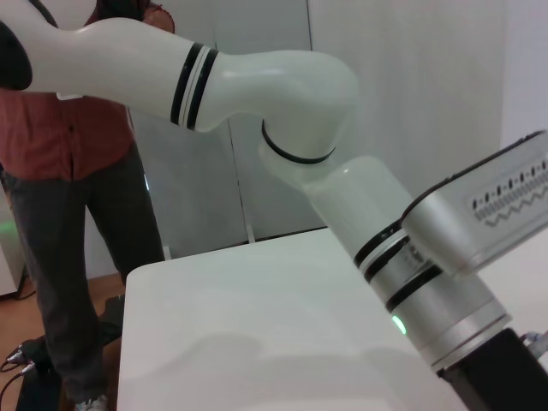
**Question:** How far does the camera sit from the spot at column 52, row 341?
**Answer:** 1.351 meters

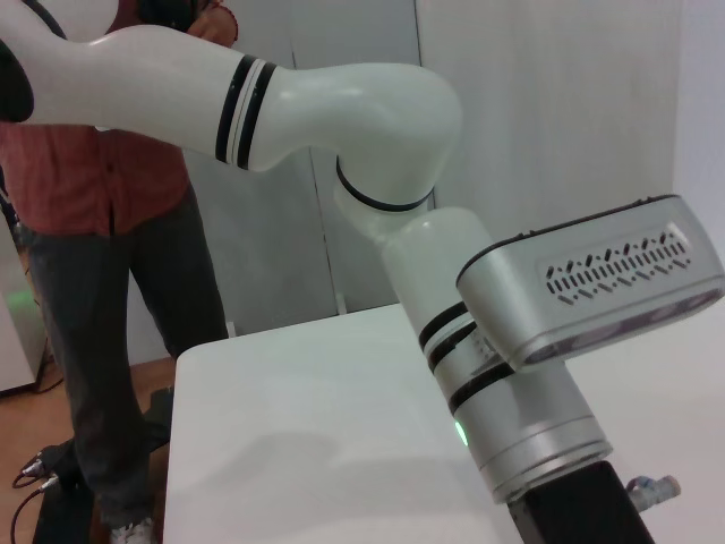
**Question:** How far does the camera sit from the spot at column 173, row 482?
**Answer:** 0.522 meters

